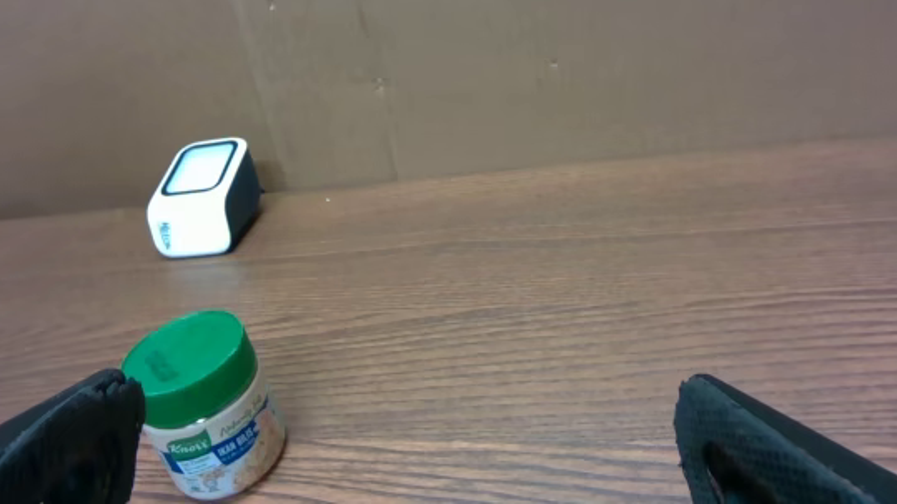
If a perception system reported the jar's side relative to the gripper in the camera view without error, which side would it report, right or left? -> left
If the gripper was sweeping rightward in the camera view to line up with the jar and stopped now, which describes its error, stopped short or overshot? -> overshot
